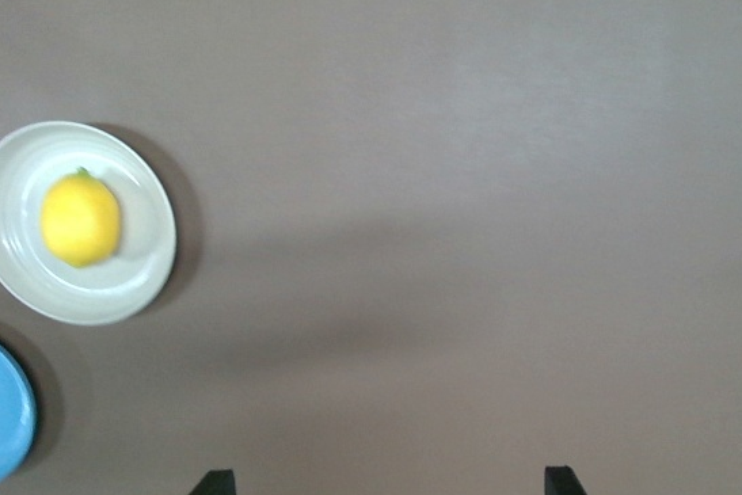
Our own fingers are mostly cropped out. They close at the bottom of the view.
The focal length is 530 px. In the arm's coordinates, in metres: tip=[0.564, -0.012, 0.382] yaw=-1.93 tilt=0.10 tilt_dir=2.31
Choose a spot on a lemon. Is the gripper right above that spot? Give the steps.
Lemon: at (80, 221)
Spot straight below the gripper: (429, 266)
Gap right in the picture ≈ -0.315 m
Gap up in the picture ≈ 0.053 m
Picture right, in the arm's axes = (cos(yaw), sin(yaw)) = (cos(-1.93), sin(-1.93)) = (-0.352, -0.936)
Picture up, in the arm's axes = (-sin(yaw), cos(yaw)) = (0.936, -0.352)
Move = gap right * picture right + gap up * picture up = -0.315 * (-0.352, -0.936) + 0.053 * (0.936, -0.352) = (0.160, 0.276) m
Target = tip + move = (0.564, -0.012) + (0.160, 0.276) = (0.724, 0.264) m
Distance to move = sqrt(0.160^2 + 0.276^2) = 0.319 m
Lined up (within 0.02 m)? 0.319 >= 0.02, so no
